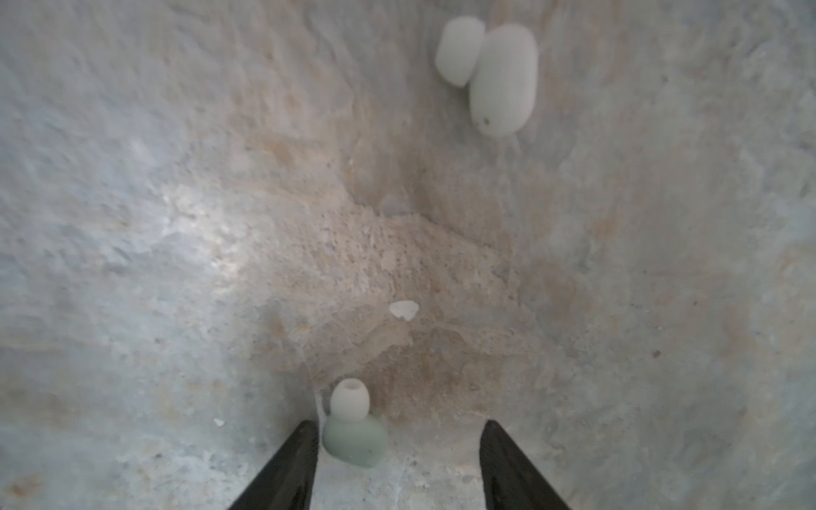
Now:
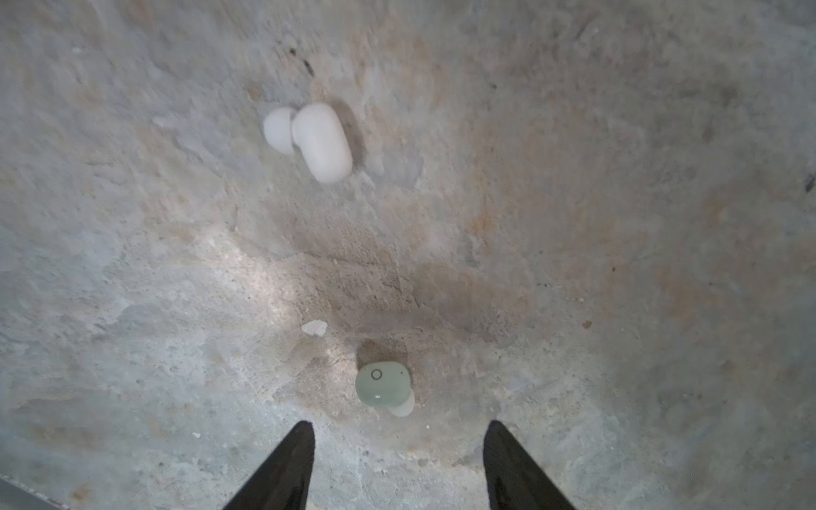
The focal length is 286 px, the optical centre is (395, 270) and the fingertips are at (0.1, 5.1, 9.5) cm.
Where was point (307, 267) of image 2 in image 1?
[418, 233]
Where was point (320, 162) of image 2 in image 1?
[510, 103]
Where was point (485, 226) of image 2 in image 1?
[607, 231]
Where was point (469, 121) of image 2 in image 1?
[631, 110]
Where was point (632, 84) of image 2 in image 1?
[770, 120]
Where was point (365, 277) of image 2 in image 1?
[476, 260]
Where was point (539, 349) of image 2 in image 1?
[610, 373]
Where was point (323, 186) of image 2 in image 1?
[468, 138]
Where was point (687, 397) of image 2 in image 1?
[705, 436]
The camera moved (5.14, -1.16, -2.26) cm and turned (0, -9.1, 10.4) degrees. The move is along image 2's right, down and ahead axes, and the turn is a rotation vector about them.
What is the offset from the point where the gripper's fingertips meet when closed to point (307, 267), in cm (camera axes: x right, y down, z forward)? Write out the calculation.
In image 1: (418, 233)
Lens distortion: small
Corrected for the turn = (418, 233) rotated by (0, 9.1, -10.4) degrees = (457, 224)
Parallax in x = 457 - 307 = 150 px
Pixels from centre = 457 - 395 = 62 px
Depth = (focal length * move right - pixels from centre * move ahead) / parallax = (286 * 5.14 - 62 * (-2.26)) / 150 = (1470.04 - (-140.12)) / 150 = 1610.16 / 150 = 10.7 cm
Right of the camera = (x - centre x) * depth / focal length = (307 - 395) * 10.7 / 286 = -3.3 cm
Down from the camera = (y - centre y) * depth / focal length = (267 - 270) * 10.7 / 286 = -0.1 cm
From the fingertips = (right, down, depth) - fingertips = (-3.3, -0.1, 10.7) - (0.1, 5.1, 9.5) = (-3.4, -5.2, 1.2) cm
Between the fingers? no
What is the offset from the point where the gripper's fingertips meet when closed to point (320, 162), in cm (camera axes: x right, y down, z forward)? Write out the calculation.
In image 1: (510, 103)
Lens distortion: small
Corrected for the turn = (510, 103) rotated by (0, 9.1, -10.4) degrees = (531, 67)
Parallax in x = 531 - 320 = 211 px
Pixels from centre = 531 - 395 = 136 px
Depth = (focal length * move right - pixels from centre * move ahead) / parallax = (286 * 5.14 - 136 * (-2.26)) / 211 = (1470.04 - (-307.36)) / 211 = 1777.4 / 211 = 8.4 cm
Right of the camera ~ -2.2 cm
Down from the camera ~ -3.0 cm
From the fingertips = (right, down, depth) - fingertips = (-2.2, -3.0, 8.4) - (0.1, 5.1, 9.5) = (-2.3, -8.1, -1.1) cm
Between the fingers? no
